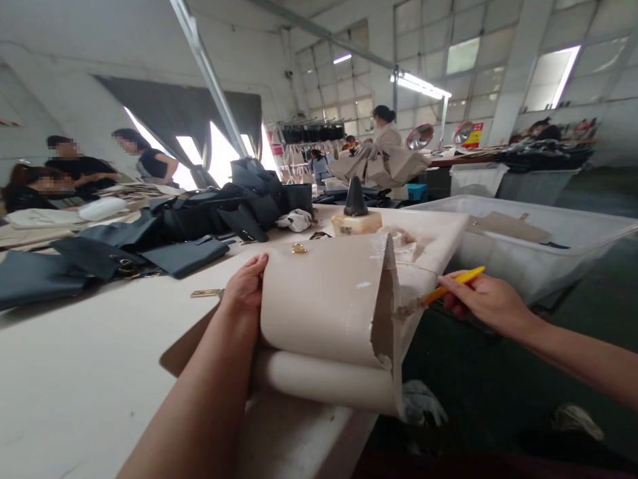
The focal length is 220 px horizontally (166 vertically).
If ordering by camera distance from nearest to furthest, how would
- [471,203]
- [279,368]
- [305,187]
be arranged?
[279,368]
[305,187]
[471,203]

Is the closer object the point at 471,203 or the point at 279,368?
the point at 279,368

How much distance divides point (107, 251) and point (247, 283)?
600 millimetres

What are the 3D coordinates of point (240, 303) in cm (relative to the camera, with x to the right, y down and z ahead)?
(-10.2, 11.3, 29.4)

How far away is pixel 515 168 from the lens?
7.730ft

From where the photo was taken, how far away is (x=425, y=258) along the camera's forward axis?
50.8cm

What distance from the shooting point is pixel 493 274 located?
0.79 meters

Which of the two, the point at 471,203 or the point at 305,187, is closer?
the point at 305,187

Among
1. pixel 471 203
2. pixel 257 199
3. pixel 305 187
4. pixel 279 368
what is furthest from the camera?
pixel 471 203

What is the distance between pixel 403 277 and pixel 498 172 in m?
2.69

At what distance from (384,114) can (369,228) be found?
2.27 metres

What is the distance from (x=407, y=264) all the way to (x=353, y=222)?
7.86 inches

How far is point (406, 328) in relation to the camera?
1.086 ft

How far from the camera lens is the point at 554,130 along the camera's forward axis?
557.5cm

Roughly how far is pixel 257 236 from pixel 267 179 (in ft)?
0.98

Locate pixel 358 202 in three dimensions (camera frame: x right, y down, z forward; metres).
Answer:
(0.111, -0.134, 0.586)

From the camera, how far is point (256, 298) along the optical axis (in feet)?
0.99

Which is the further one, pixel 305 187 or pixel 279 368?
pixel 305 187

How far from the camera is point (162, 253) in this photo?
697mm

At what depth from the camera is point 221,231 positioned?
3.023ft

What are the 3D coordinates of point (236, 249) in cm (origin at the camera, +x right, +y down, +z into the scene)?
(-27.4, 4.6, 75.1)

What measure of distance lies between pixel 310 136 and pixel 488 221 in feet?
21.62

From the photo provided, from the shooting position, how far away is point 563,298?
98.3cm
